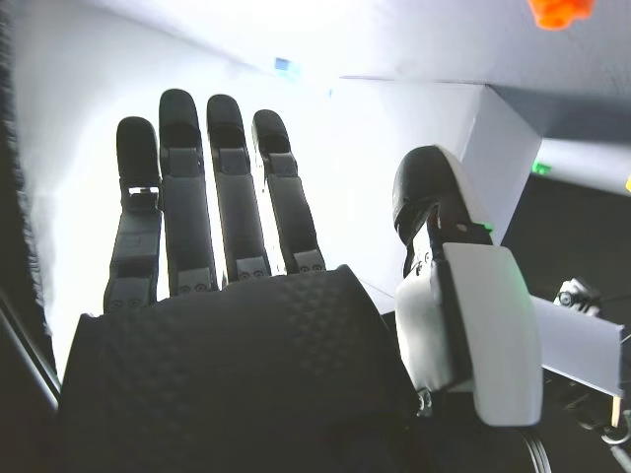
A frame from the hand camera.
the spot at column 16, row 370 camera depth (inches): 14
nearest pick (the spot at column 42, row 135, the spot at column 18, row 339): spot at column 42, row 135
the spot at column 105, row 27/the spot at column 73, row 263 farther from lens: spot at column 73, row 263
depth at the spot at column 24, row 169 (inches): 11
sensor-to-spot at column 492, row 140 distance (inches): 9
